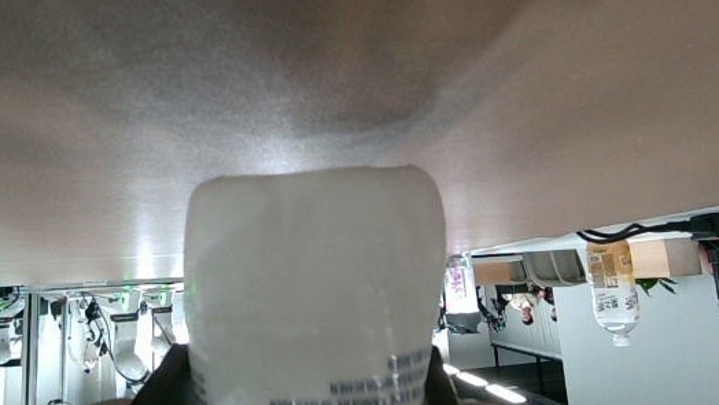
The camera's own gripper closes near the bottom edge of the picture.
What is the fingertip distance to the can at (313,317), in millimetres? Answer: about 51 mm
